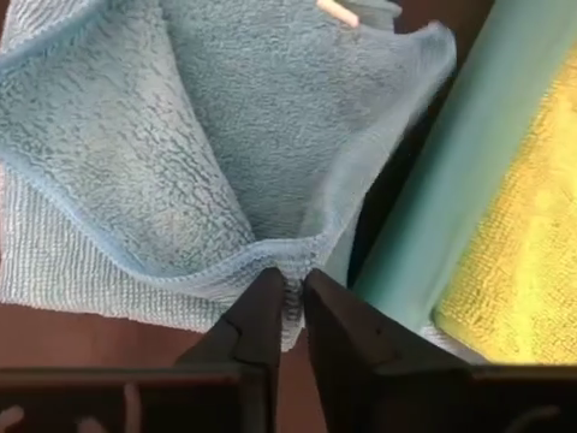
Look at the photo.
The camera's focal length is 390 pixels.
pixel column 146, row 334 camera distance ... 168 mm
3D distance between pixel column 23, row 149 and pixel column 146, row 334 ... 91 mm
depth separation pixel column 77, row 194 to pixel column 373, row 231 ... 40 mm
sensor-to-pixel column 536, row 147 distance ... 155 mm
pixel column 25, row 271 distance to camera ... 132 mm
